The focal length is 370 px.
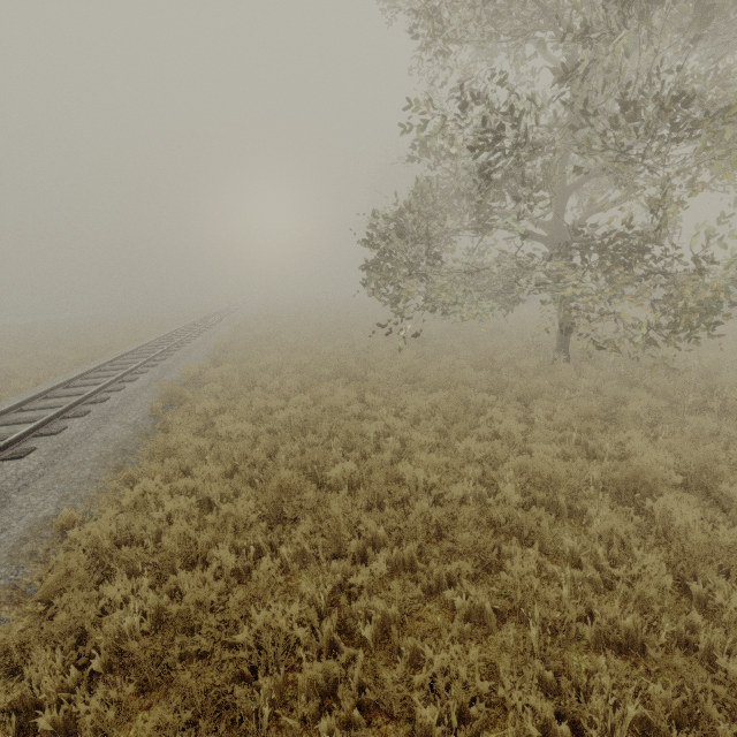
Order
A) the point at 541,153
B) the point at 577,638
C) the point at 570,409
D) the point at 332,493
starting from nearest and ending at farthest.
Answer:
1. the point at 577,638
2. the point at 332,493
3. the point at 570,409
4. the point at 541,153

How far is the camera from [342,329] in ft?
74.0

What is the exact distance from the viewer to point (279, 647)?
3510mm

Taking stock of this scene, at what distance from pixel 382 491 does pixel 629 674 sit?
130 inches

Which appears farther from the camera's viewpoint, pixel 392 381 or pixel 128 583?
pixel 392 381

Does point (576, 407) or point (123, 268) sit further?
point (123, 268)

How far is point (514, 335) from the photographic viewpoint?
56.5 ft

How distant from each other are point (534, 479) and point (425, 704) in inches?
143

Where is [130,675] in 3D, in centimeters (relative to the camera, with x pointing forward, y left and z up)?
(328, 212, -273)

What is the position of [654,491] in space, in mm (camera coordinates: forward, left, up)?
(5176, -4019, -1723)

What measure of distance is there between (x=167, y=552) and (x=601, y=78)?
8.81m

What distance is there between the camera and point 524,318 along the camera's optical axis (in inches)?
875

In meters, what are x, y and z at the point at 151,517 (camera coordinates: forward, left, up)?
(5.45, 3.21, -2.21)

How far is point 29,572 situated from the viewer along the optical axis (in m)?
4.42

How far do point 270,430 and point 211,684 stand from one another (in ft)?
19.2

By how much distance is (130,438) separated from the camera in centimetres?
801

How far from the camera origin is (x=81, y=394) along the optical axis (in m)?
10.6

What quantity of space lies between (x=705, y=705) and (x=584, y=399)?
7.51m

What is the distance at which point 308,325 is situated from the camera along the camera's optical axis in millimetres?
26297

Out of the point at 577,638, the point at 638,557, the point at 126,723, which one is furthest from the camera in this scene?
the point at 638,557

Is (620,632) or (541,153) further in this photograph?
(541,153)
